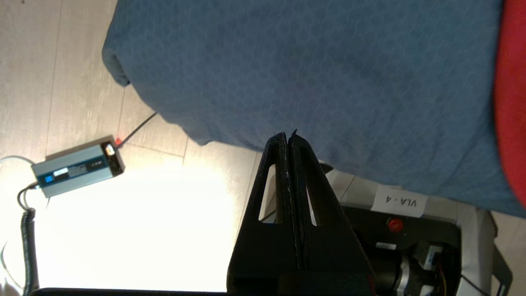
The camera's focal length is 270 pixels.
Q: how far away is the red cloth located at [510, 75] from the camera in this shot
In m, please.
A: Its depth is about 0.161 m.
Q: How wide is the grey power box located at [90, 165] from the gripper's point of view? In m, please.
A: 0.098 m or so.
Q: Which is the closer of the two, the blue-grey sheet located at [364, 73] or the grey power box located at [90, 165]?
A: The blue-grey sheet is the nearer one.
